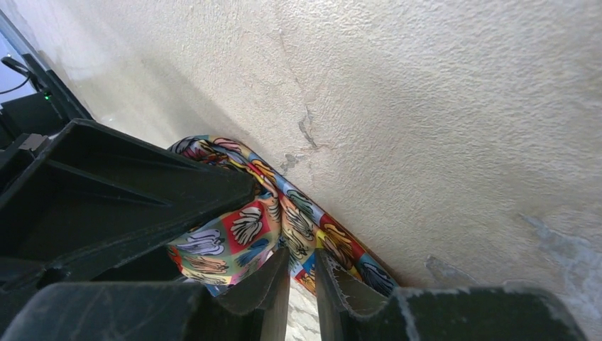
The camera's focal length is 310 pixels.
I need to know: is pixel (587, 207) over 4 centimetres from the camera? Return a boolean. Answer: True
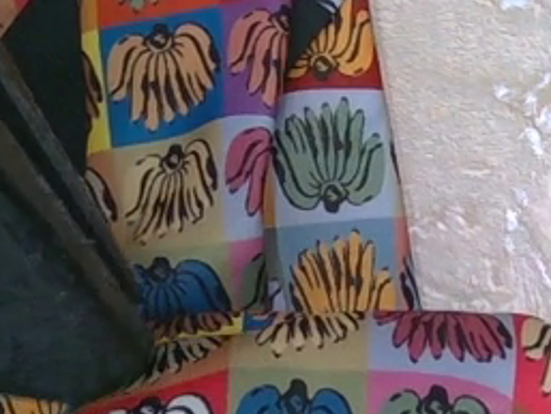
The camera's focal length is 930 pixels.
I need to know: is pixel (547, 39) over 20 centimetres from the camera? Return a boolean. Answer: False
